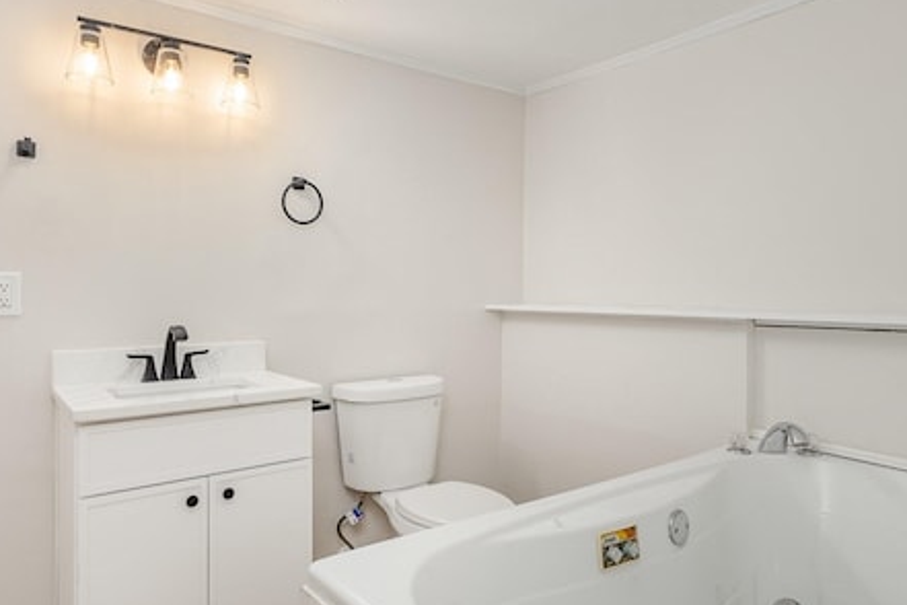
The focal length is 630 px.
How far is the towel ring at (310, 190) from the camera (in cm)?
223.6
